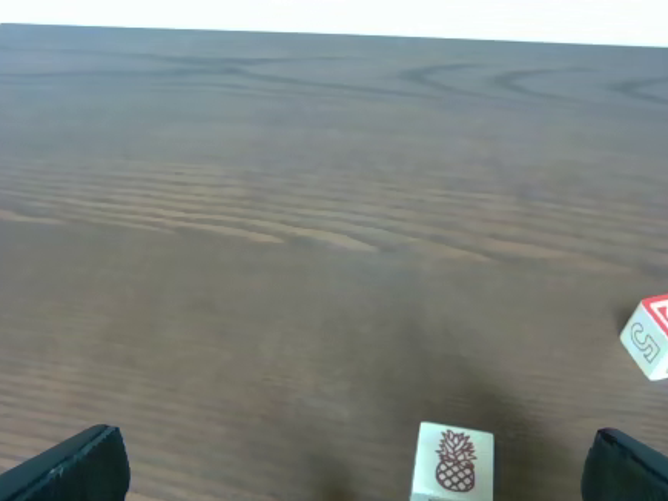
The remaining forward travel before the fingers are even with the block at <450, 498> is 61 mm.
To line the gripper up with the block at <450, 498>, it should move 38 mm to the right and 85 mm down.
